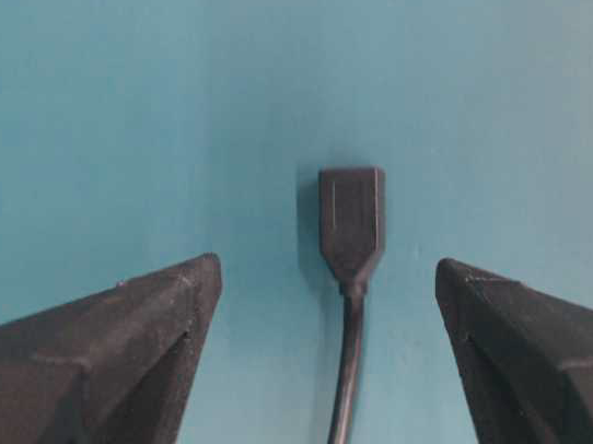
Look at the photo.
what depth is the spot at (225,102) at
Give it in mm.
197 millimeters
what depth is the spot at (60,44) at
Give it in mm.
202 millimeters
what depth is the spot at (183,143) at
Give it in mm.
198 millimeters
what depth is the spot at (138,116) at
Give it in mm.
199 millimeters
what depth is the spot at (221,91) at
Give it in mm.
197 millimeters
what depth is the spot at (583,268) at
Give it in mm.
187 millimeters
